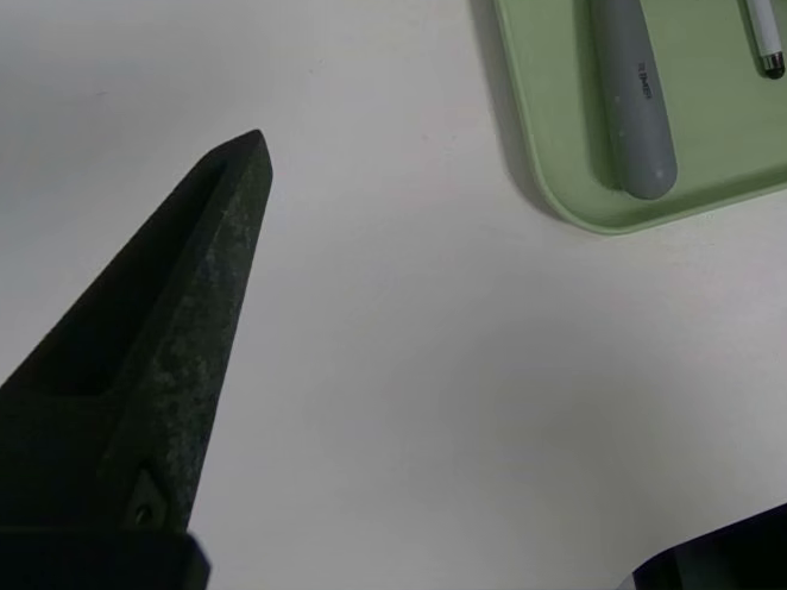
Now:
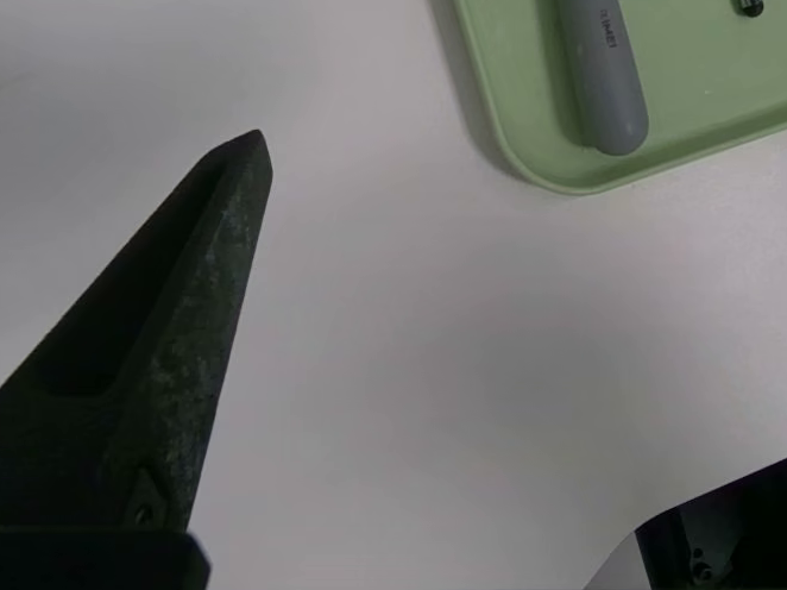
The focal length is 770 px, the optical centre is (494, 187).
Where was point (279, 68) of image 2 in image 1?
[339, 98]
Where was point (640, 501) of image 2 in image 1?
[642, 538]
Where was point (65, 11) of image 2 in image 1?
[148, 32]
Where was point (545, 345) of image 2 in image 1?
[566, 376]
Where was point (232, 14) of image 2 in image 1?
[299, 46]
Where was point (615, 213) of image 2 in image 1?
[638, 254]
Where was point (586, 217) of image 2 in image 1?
[612, 256]
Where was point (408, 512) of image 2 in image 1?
[426, 531]
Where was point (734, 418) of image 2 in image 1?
[740, 459]
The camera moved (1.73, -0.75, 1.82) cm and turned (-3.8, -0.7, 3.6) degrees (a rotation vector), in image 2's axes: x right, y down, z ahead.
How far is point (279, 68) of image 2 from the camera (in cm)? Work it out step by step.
Same point in image 1: (339, 98)
Lens distortion: small
Corrected for the turn = (339, 98) rotated by (3.8, 0.7, -3.6) degrees = (340, 56)
Disparity in x = 340 - 279 = 61 px
Pixels from centre = 340 - 494 = -154 px
Depth = (focal length * move right - pixels from centre * move ahead) / disparity = (770 * 1.73 - (-154) * 1.82) / 61 = (1332.1 - (-280.28)) / 61 = 1612.38 / 61 = 26.4 cm
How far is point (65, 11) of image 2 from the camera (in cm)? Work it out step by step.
Same point in image 1: (148, 32)
Lens distortion: small
Corrected for the turn = (148, 32) rotated by (3.8, 0.7, -3.6) degrees = (144, 1)
Disparity in x = 144 - 65 = 79 px
Pixels from centre = 144 - 494 = -350 px
Depth = (focal length * move right - pixels from centre * move ahead) / disparity = (770 * 1.73 - (-350) * 1.82) / 79 = (1332.1 - (-637)) / 79 = 1969.1 / 79 = 24.9 cm
